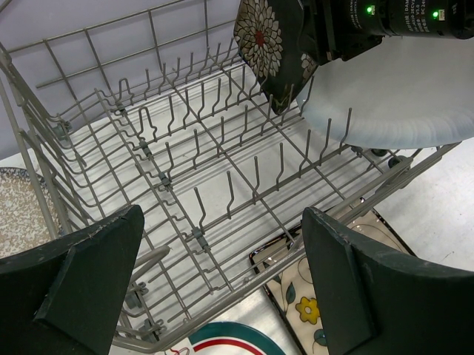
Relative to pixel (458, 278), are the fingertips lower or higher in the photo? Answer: higher
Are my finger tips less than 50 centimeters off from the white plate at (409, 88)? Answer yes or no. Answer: yes
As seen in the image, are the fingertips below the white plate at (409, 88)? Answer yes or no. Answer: yes
